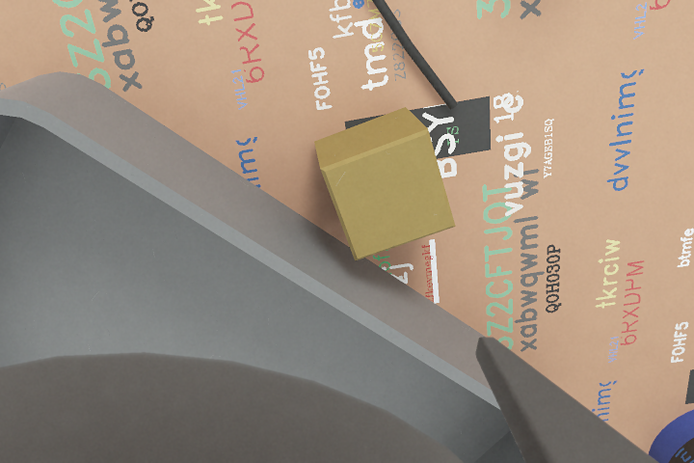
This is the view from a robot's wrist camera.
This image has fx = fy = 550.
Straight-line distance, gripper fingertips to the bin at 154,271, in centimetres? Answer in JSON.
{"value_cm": 17.7}
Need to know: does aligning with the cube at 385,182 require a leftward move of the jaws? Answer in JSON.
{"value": false}
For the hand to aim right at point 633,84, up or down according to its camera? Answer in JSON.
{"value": "up"}
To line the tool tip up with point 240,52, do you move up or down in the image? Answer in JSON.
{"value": "up"}
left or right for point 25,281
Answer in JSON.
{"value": "left"}
